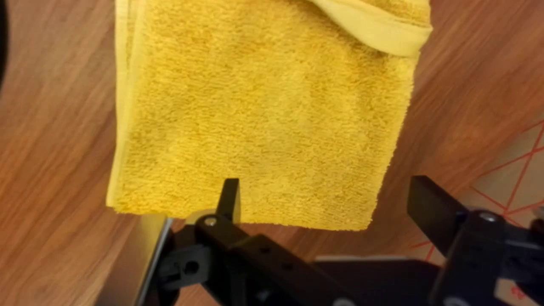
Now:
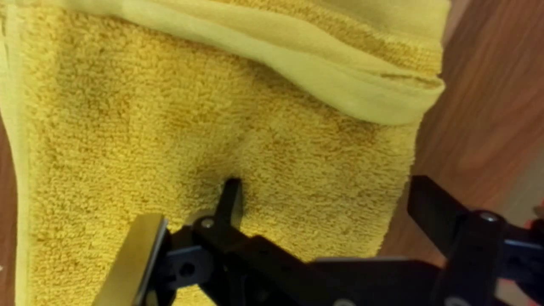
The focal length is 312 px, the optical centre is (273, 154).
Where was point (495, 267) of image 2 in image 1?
on the gripper
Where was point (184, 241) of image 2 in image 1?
on the gripper
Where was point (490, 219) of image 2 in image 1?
on the gripper
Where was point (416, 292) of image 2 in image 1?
on the gripper
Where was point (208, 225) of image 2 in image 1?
on the gripper
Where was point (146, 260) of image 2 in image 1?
on the gripper
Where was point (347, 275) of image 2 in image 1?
on the gripper
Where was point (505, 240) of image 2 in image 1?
on the gripper
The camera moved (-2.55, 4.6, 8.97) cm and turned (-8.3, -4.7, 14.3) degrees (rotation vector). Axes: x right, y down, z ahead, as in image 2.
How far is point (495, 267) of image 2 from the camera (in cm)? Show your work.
Same point in image 1: it moves with the camera, so can't triangulate
Estimated depth ≈ 8.5 cm
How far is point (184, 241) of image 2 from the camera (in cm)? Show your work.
Same point in image 1: it moves with the camera, so can't triangulate
Estimated depth ≈ 11.1 cm
